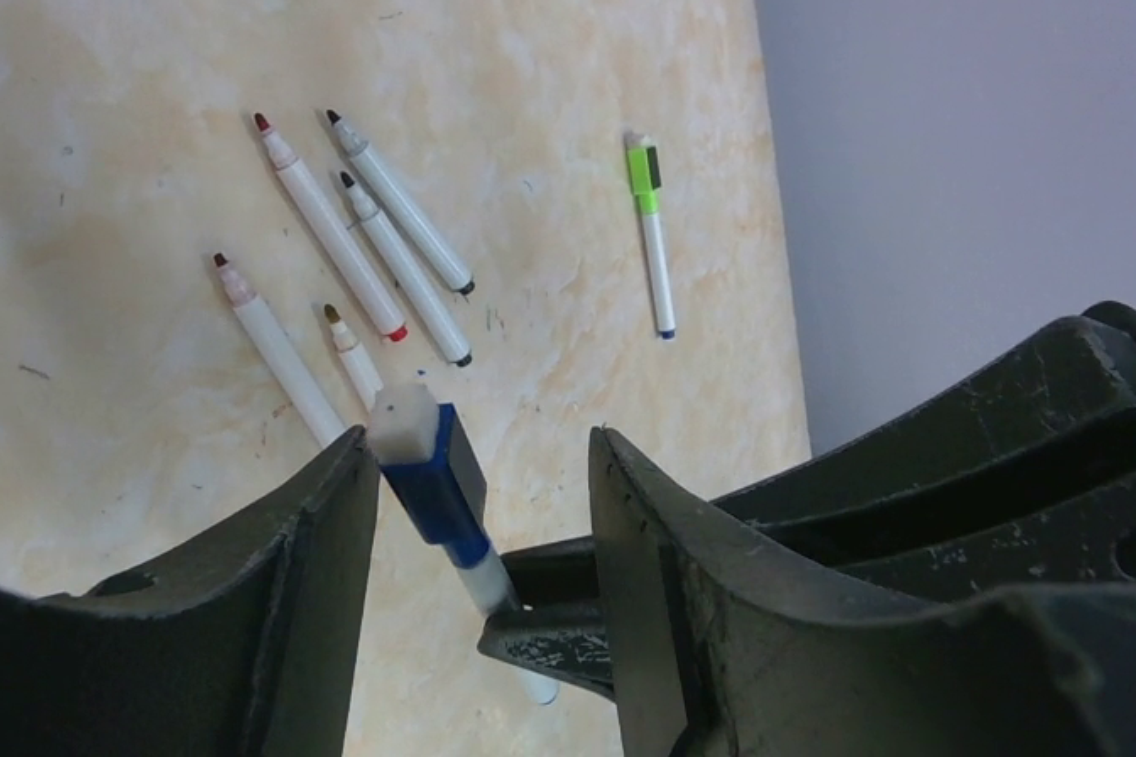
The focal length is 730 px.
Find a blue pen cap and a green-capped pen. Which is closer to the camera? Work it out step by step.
Blue pen cap: at (433, 479), depth ≈ 11.9 cm
Green-capped pen: at (649, 234), depth ≈ 39.9 cm
Compare the depths: 11.9 < 39.9
Answer: blue pen cap
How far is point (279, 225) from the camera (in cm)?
23.0
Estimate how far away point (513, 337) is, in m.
0.320
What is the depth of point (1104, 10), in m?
0.455
